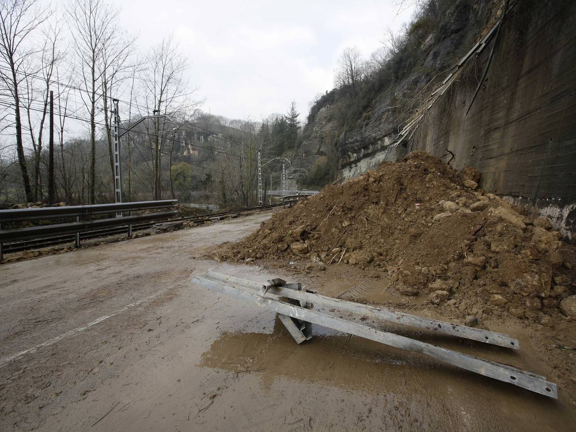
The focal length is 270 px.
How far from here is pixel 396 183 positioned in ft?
20.8

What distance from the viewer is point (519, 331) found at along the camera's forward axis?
2691 mm

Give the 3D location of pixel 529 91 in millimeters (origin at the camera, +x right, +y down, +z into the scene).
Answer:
(4611, -2373, 4968)

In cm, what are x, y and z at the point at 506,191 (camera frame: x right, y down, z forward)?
(461, -51, 551)

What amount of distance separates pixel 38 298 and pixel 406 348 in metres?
4.80

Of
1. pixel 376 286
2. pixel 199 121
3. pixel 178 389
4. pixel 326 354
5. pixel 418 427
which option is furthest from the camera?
pixel 199 121

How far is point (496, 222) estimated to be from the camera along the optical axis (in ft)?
13.3

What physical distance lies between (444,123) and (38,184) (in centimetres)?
2228

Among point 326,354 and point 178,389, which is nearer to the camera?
point 178,389

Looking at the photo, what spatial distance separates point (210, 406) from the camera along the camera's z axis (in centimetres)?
191

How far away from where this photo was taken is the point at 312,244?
19.2 feet

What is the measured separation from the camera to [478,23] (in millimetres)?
8759

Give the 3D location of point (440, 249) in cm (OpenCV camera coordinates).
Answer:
(247, 55, 424)

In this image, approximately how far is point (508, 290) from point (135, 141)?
2632 centimetres

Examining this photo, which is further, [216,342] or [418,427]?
[216,342]

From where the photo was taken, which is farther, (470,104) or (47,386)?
(470,104)

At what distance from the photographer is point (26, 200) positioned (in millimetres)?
14972

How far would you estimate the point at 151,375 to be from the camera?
2250mm

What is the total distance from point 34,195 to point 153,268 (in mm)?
16607

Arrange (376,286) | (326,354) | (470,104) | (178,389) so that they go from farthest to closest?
(470,104), (376,286), (326,354), (178,389)

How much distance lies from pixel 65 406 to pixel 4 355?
1.18m

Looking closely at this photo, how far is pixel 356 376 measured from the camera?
215 centimetres

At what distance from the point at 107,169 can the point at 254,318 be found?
96.0 ft
